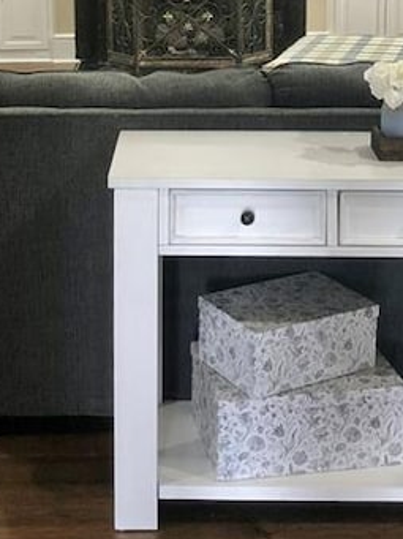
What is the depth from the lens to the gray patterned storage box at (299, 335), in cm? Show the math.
Edge pixels: (198, 353), (378, 314)
Physical span across the view ≈ 39.9 cm
Span in the image = √((378 − 198)² + (353 − 314)²) = 184 px
Focal length ≈ 1260 px
Distance = focal length × physical span / span in the image = 1260 × 39.9 / 184 = 273.2 cm
